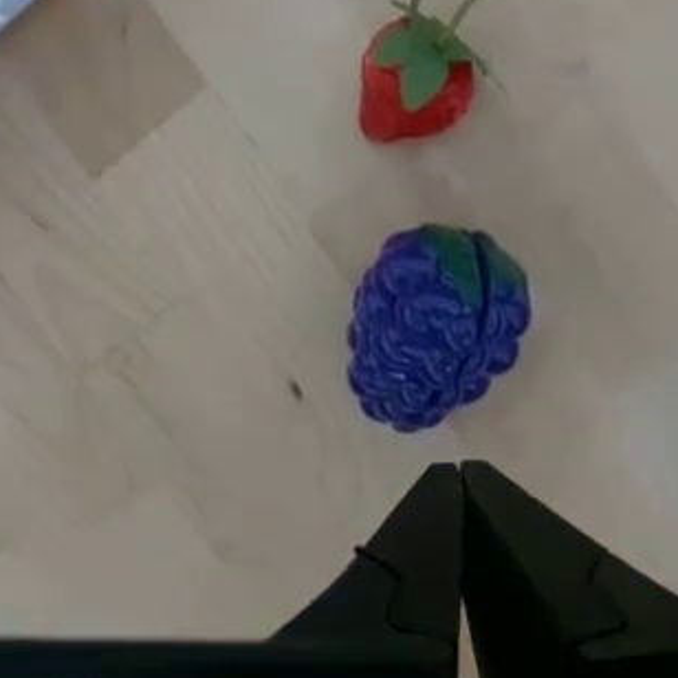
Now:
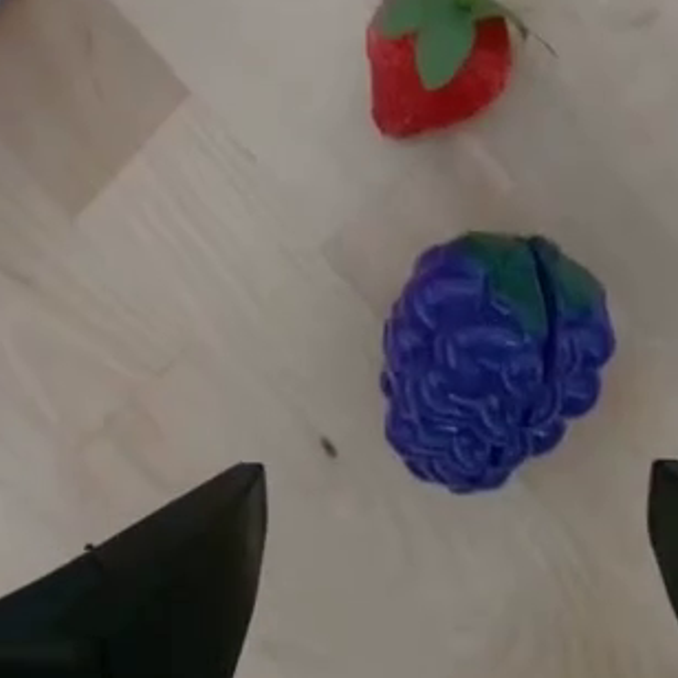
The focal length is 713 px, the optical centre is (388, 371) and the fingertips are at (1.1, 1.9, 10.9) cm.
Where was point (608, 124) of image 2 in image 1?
[544, 150]
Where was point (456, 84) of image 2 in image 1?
[429, 108]
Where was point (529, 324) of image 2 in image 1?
[468, 297]
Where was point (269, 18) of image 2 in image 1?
[281, 33]
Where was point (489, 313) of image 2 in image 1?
[439, 286]
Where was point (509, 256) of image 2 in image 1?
[456, 244]
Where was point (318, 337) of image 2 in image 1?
[297, 297]
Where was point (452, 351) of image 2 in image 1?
[408, 312]
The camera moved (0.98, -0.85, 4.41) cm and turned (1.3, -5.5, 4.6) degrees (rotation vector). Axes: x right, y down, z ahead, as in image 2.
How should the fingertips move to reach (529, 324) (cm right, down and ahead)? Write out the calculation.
In image 1: (468, 297)
Lens distortion: small
With the camera's turn undone = (468, 297) rotated by (-1.3, 5.5, -4.6) degrees = (532, 303)
Disparity in y = 303 − 324 = -21 px
Pixels from centre = 303 − 371 = -68 px
Depth = (focal length × move down − pixels from centre × move ahead) ÷ disparity = (713 × (-0.85) − (-68) × 4.41) ÷ (-21) = (-606.05 − (-299.88)) ÷ (-21) = -306.17 ÷ (-21) = 14.6 cm
Right of the camera = (x − centre x) × depth ÷ focal length = (529 − 388) × 14.6 ÷ 713 = 2.9 cm
Down from the camera = (y − centre y) × depth ÷ focal length = (324 − 371) × 14.6 ÷ 713 = -1.0 cm
Offset = (right, down, depth) − fingertips = (2.9, -1.0, 14.6) − (1.1, 1.9, 10.9) = (1.8, -2.9, 3.7) cm
Between the fingers? no
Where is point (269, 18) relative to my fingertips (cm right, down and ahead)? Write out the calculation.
In image 1: (281, 33)
Lens distortion: small
With the camera's turn undone = (281, 33) rotated by (-1.3, 5.5, -4.6) degrees = (325, 63)
Disparity in x = 325 − 269 = 56 px
Pixels from centre = 325 − 388 = -63 px
Depth = (focal length × move right − pixels from centre × move ahead) ÷ disparity = (713 × 0.98 − (-63) × 4.41) ÷ 56 = (698.74 − (-277.83)) ÷ 56 = 976.57 ÷ 56 = 17.4 cm
Right of the camera = (x − centre x) × depth ÷ focal length = (269 − 388) × 17.4 ÷ 713 = -2.9 cm
Down from the camera = (y − centre y) × depth ÷ focal length = (18 − 371) × 17.4 ÷ 713 = -8.6 cm
Offset = (right, down, depth) − fingertips = (-2.9, -8.6, 17.4) − (1.1, 1.9, 10.9) = (-4.0, -10.5, 6.5) cm
Between the fingers? no
